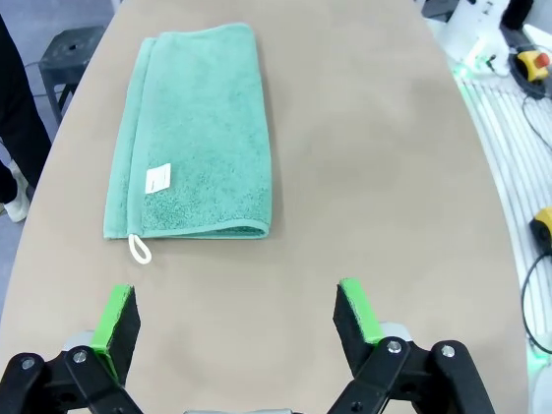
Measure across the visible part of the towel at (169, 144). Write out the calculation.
Actual span ≈ 18.5 cm
Opposite edges: (115, 151), (267, 132)
Apparent span = √((267 − 115)² + (151 − 132)²) = 153 px
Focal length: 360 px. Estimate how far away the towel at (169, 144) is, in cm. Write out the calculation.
Distance = focal length × actual span / apparent span = 360 × 18.5 / 153 = 43.5 cm
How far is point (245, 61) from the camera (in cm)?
48.1
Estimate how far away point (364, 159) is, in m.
0.41
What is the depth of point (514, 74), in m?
0.72
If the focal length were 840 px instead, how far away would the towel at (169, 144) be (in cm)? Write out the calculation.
Distance = focal length × actual span / apparent span = 840 × 18.5 / 153 = 101.6 cm
